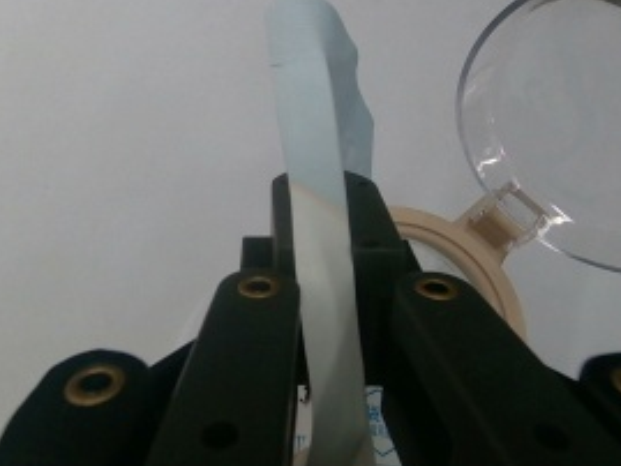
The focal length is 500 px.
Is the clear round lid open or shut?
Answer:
The clear round lid is open.
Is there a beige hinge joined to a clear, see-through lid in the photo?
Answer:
Yes, there is.
From where the camera is, is the spot at [349, 287] the more distant one compared to the point at pixel [476, 264]? Write 1 for yes and 0 for no.
Answer:
0
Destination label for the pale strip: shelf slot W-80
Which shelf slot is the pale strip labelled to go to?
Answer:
The pale strip should go to shelf slot W-80.
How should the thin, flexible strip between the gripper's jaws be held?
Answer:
Gently, without crumpling it.
